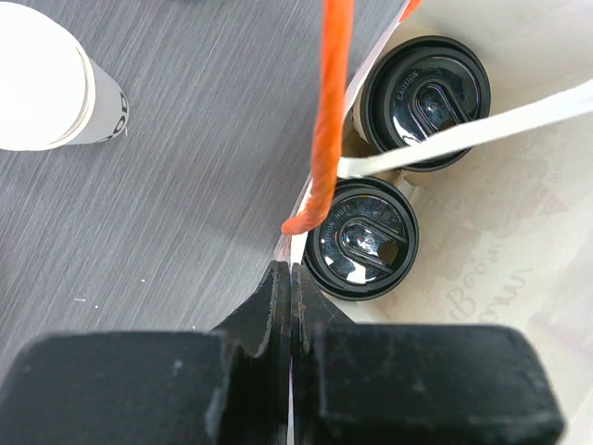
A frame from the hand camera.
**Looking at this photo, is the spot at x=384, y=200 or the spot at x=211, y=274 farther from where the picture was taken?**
spot at x=211, y=274

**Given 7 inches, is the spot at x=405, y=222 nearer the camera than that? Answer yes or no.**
No.

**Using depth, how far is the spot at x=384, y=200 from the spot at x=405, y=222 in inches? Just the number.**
1.1

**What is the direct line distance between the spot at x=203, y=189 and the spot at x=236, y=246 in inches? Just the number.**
2.7

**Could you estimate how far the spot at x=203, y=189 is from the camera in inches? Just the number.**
14.6

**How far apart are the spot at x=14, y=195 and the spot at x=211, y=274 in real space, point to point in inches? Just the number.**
8.1

